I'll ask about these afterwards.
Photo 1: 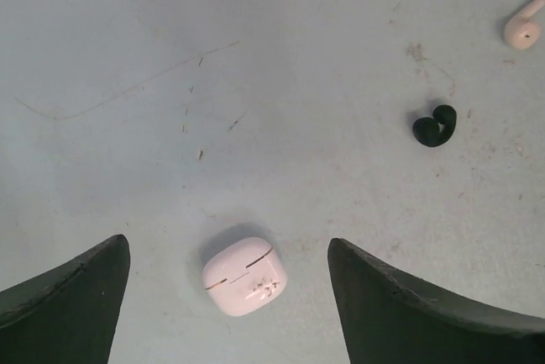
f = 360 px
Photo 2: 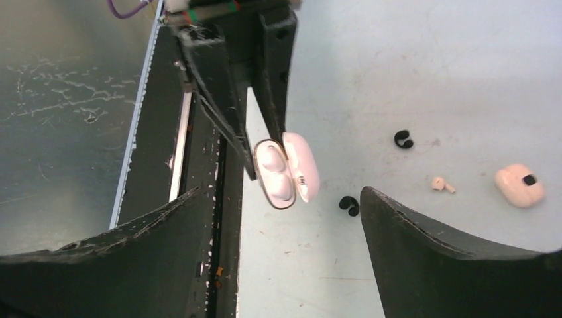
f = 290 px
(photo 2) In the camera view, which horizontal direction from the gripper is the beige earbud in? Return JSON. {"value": "right"}
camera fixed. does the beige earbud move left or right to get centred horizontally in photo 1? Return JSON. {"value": "left"}
